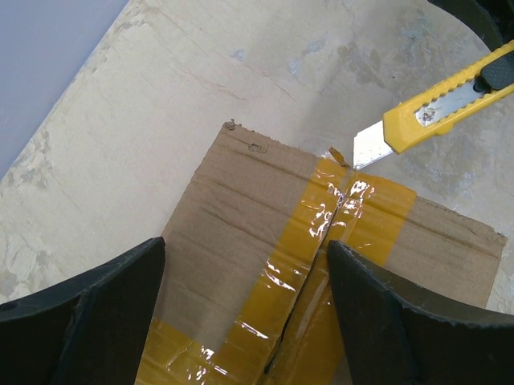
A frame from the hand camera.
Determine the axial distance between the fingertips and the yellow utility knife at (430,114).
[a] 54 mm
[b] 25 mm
[a] 54 mm
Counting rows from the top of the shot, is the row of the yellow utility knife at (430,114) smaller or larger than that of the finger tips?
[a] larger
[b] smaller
[b] smaller
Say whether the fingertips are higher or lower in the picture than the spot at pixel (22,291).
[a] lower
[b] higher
[b] higher
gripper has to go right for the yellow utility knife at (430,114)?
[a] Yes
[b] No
[a] Yes
